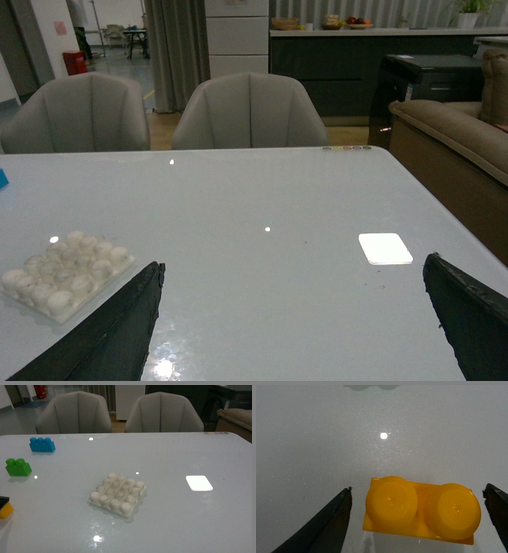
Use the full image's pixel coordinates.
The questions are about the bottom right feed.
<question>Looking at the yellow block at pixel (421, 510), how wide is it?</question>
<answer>~2.9 cm</answer>
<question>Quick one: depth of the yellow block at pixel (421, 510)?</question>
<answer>~9.7 cm</answer>
